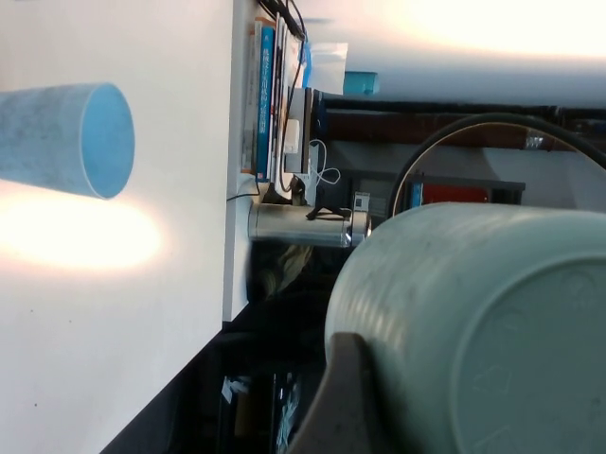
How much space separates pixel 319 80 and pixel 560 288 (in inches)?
45.77

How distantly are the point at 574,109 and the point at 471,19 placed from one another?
1.059 m

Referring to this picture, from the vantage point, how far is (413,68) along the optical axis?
170.5 centimetres

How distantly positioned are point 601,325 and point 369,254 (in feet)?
0.189

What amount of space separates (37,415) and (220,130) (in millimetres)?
523

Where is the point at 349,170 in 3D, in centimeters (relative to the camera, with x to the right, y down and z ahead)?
(20.0, -25.3, 224.7)

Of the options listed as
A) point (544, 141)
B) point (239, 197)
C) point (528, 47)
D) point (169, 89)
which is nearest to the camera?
point (169, 89)

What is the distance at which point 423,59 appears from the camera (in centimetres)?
160.0

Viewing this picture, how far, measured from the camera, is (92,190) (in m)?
0.371

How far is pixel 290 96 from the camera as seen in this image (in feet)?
3.444

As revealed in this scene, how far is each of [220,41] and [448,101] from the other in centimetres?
150.4

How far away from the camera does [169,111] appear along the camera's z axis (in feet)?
2.284

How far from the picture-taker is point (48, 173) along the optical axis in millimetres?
367

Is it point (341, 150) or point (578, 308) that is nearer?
point (578, 308)

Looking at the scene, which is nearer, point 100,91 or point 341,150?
point 100,91

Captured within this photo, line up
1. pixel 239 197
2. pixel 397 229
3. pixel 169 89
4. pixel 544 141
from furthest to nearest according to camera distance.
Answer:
pixel 544 141 > pixel 239 197 > pixel 169 89 > pixel 397 229

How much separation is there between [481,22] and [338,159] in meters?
1.143

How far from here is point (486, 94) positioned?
2.003m

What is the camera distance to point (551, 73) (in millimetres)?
1660

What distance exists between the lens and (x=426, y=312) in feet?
0.324

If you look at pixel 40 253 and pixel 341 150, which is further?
pixel 341 150

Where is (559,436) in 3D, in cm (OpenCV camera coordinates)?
(4.2, 3.2, 9.2)

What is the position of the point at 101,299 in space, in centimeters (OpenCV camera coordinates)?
(-19.2, 6.3, 56.0)
